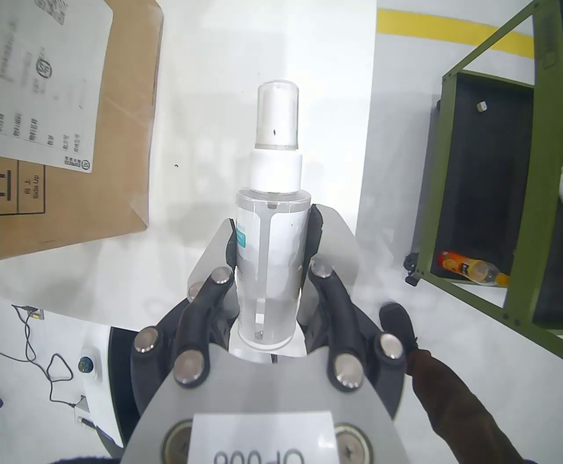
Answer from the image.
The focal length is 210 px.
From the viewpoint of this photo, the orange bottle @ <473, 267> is 56 centimetres away.
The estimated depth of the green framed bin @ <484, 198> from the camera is 64 centimetres.
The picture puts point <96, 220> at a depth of 17 centimetres.
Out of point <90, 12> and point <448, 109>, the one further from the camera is point <448, 109>.
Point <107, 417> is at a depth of 59 centimetres.
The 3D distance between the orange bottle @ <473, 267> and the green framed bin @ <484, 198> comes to 26 centimetres.
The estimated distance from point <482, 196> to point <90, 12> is 96 centimetres.
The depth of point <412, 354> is 72 centimetres.
